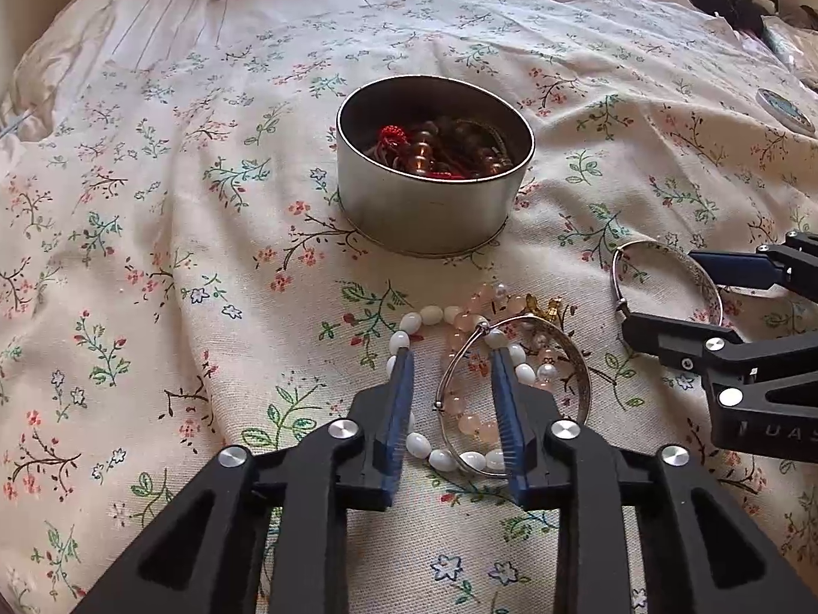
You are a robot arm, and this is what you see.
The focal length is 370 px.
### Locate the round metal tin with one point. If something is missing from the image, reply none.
column 426, row 217

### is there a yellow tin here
No.

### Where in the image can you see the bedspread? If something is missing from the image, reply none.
column 151, row 235

